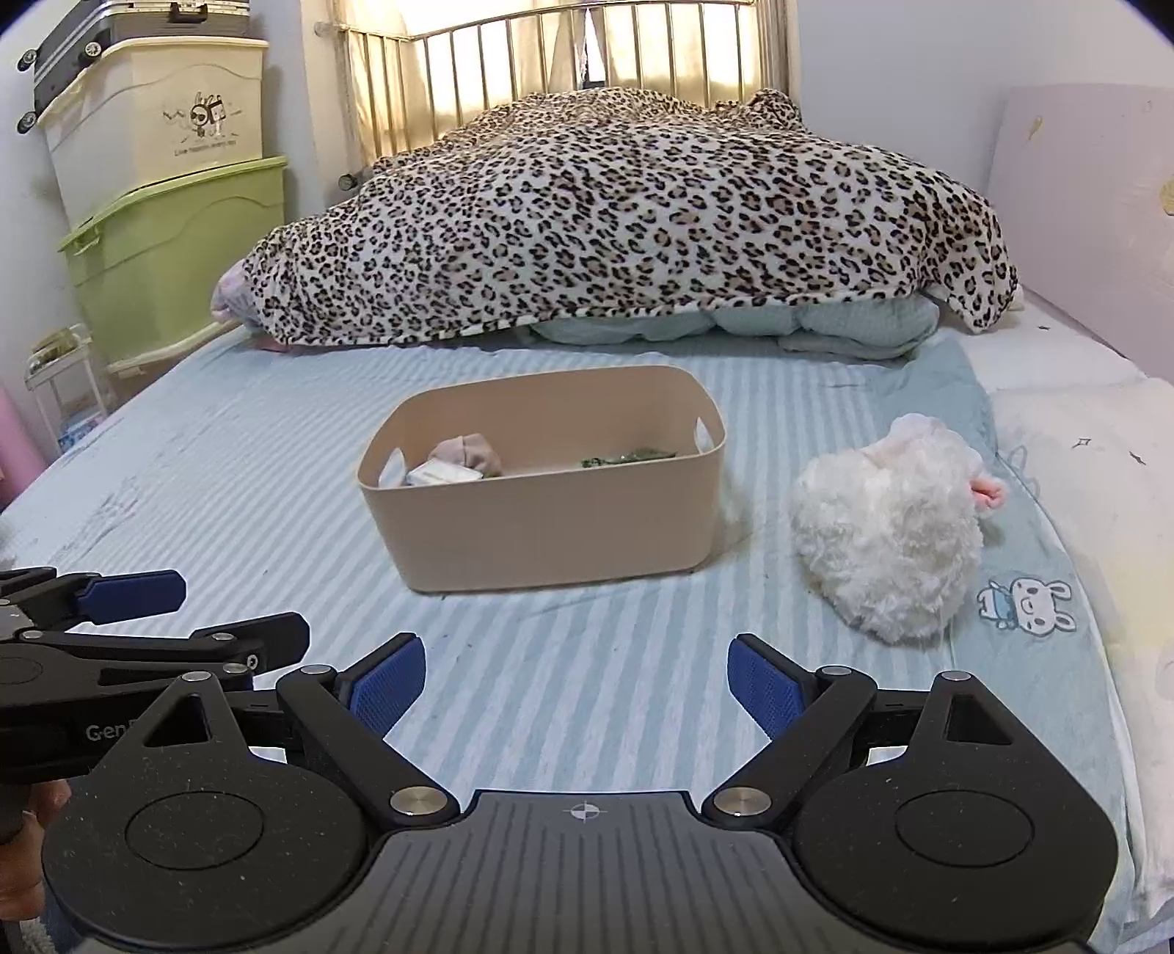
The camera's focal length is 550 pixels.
[request] The fluffy white plush would linger in the frame longest under a pan in which direction, left or right?
[reply] Right.
[request] Which side of the image centre is crowded by the fluffy white plush, left or right?
[reply] Right.
